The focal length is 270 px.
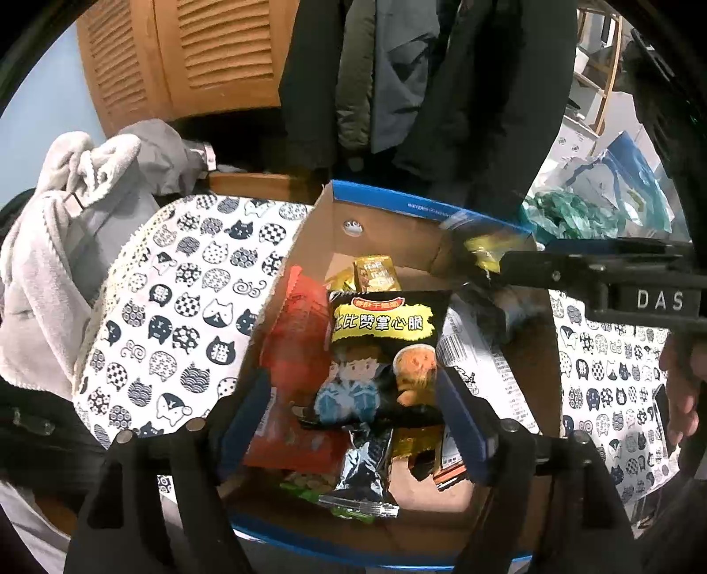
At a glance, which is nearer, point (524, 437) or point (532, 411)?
point (524, 437)

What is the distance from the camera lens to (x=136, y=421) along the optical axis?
0.712 ft

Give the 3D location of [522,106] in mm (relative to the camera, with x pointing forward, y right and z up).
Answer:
(284, 273, 305)

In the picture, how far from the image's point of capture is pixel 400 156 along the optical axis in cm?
50.7

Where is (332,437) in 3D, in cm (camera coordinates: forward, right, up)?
(14.8, -1.2, -8.4)

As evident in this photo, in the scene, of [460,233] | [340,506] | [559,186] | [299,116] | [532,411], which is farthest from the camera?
[559,186]

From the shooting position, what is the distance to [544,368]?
0.590 ft

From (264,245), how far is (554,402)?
377 mm

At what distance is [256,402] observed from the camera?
0.303ft

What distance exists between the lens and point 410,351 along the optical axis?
0.456 feet

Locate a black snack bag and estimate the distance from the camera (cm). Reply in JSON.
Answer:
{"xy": [382, 349], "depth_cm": 14.5}

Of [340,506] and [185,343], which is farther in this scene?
[185,343]

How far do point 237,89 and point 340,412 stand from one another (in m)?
0.671

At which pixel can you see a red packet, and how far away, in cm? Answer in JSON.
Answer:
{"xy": [296, 345], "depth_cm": 17.2}

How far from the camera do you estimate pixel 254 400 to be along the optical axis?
0.300ft

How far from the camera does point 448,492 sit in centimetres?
20.3

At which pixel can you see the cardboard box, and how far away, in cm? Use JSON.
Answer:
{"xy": [318, 239], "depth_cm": 27.0}

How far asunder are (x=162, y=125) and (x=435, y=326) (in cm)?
74.7

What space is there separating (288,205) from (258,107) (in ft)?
1.129

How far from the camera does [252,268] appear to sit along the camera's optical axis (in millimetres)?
341
